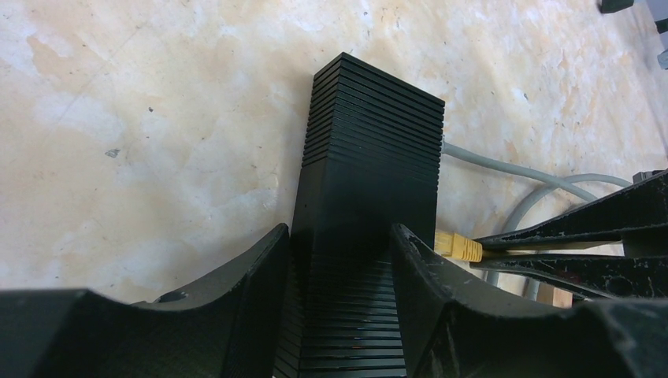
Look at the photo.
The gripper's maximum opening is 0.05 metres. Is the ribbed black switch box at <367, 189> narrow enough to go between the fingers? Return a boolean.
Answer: false
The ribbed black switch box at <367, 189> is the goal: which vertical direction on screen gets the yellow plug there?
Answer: up
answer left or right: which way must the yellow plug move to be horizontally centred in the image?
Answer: left
